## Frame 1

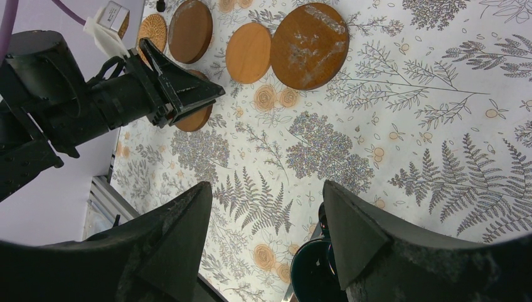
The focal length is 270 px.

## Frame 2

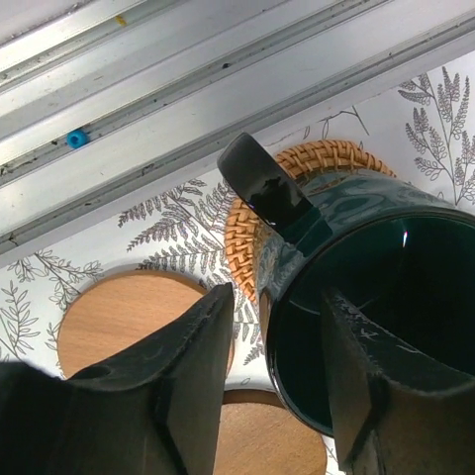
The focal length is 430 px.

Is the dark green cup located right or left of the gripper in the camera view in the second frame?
right
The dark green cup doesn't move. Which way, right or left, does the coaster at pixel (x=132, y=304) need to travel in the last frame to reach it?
right
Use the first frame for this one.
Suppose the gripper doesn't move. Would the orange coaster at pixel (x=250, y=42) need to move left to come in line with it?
No
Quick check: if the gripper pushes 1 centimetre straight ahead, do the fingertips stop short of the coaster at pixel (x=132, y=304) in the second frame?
Yes
